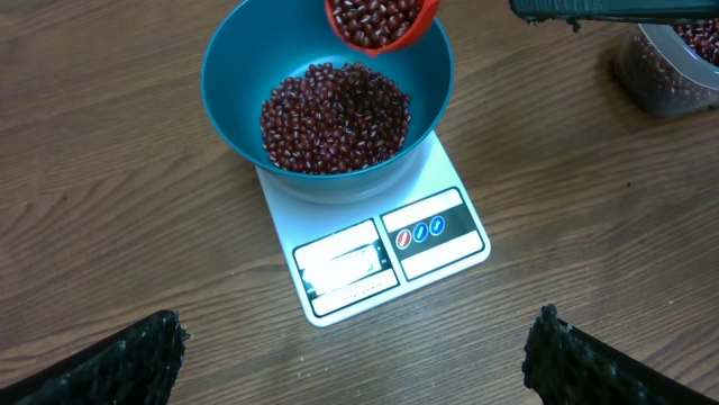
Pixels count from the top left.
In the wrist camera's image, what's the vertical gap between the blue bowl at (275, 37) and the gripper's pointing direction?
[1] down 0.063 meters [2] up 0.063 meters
2
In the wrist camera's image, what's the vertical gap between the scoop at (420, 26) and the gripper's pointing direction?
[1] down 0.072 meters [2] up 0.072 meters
2
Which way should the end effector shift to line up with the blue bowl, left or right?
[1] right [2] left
2
